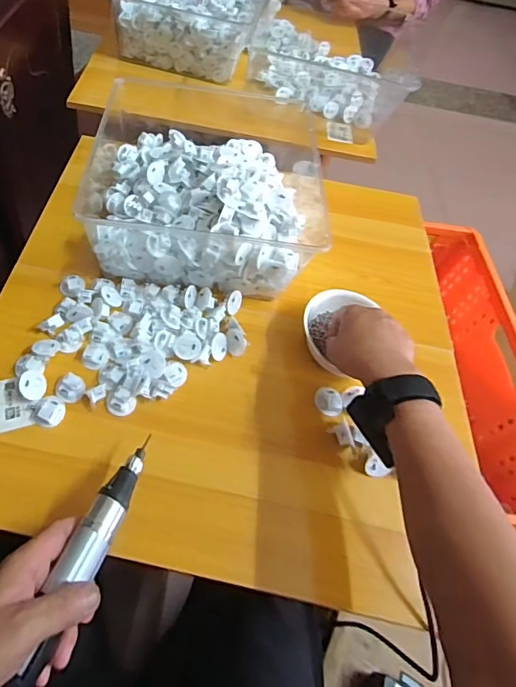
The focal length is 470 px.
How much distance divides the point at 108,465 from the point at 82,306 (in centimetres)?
18.5

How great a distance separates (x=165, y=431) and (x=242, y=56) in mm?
665

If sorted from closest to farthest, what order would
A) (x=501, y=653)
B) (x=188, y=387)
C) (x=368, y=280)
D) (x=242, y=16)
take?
(x=501, y=653), (x=188, y=387), (x=368, y=280), (x=242, y=16)

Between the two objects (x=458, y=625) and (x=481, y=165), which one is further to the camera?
(x=481, y=165)

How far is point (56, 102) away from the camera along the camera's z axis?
817 millimetres

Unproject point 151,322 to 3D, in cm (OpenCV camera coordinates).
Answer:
(-13.8, -3.1, 58.6)

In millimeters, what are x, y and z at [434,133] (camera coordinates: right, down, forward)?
(643, -799, 1747)

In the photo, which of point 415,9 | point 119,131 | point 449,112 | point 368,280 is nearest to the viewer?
point 119,131

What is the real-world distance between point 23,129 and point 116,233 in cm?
37.7

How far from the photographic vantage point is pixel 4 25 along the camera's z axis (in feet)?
1.88

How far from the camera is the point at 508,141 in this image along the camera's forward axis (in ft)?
5.76

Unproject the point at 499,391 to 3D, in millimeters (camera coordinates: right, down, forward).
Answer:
(440, 65, 1043)

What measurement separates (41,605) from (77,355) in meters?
0.26

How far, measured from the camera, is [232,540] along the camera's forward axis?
1.753 feet

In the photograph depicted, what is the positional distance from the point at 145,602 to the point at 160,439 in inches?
18.76

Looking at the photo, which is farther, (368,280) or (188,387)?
(368,280)

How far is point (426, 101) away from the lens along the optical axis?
1.81 m

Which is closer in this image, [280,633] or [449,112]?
[280,633]

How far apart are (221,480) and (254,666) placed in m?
0.17

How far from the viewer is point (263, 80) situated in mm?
881

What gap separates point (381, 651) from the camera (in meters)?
0.69

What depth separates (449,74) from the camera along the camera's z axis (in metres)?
2.03

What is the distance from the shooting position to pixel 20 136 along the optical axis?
74.3 cm
